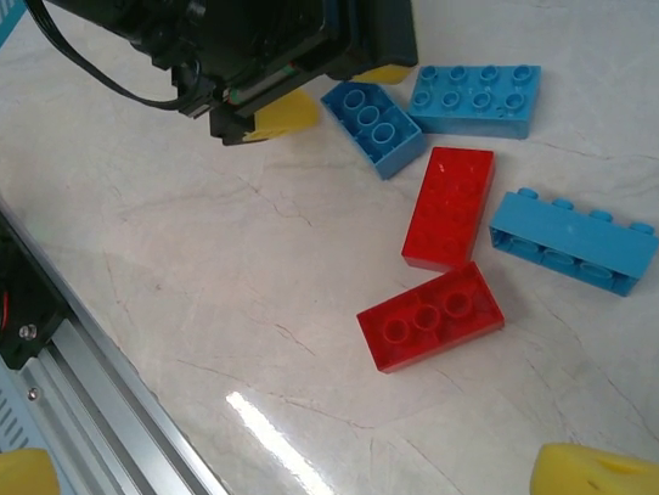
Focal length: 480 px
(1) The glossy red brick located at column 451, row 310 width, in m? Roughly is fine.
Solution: 0.03 m.
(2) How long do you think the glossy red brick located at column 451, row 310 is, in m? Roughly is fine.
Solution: 0.06 m.
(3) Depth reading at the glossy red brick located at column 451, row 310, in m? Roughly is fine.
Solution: 0.23 m.
